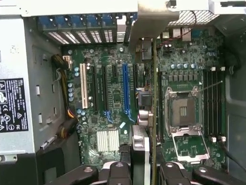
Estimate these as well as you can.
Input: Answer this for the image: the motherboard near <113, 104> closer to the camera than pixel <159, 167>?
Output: No.
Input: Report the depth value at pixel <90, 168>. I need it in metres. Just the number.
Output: 0.102
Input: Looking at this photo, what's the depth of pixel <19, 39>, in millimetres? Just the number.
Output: 225
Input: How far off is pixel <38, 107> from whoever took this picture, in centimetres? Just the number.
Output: 25.4
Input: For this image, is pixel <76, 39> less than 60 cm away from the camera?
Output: Yes.
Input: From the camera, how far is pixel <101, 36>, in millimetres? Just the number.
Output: 312
